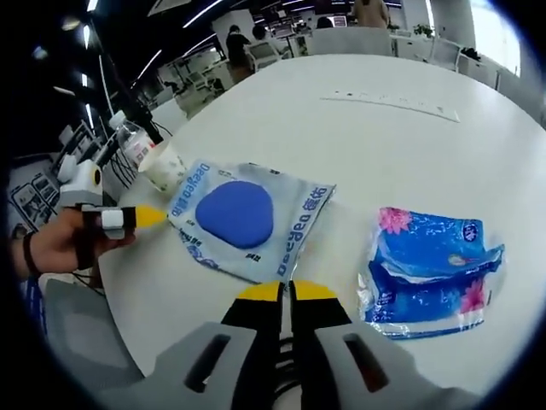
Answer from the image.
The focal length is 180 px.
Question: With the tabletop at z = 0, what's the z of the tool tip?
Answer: 1.6 centimeters

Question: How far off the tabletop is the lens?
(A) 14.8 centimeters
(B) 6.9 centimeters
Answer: (A)

